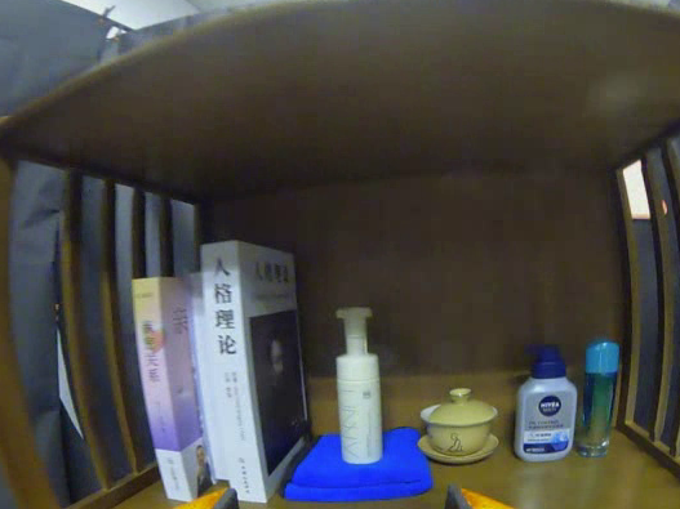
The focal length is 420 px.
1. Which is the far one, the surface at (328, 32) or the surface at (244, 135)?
Measured from the camera, the farther of the surface at (328, 32) and the surface at (244, 135) is the surface at (244, 135).
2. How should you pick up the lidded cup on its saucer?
Grip it gently and keep it level so the loose lid doesn't slide off.
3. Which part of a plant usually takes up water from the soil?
The roots
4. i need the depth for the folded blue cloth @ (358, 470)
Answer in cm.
Seen from the camera, the folded blue cloth @ (358, 470) lies at a depth of 33.8 cm.
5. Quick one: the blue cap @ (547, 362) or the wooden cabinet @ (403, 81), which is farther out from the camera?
In terms of distance to the camera, between the wooden cabinet @ (403, 81) and the blue cap @ (547, 362) the larger belongs to the blue cap.
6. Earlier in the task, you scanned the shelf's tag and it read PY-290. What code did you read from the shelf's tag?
PY-290
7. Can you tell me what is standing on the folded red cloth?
The cloth is blue; a white pump bottle.
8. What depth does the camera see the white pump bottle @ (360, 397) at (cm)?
The distance between the lens and the white pump bottle @ (360, 397) is 38.6 cm.
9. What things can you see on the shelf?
I see some books, a white pump bottle on a folded blue cloth, a lidded cup on a saucer, a Nivea bottle and a clear bottle with a teal cap.
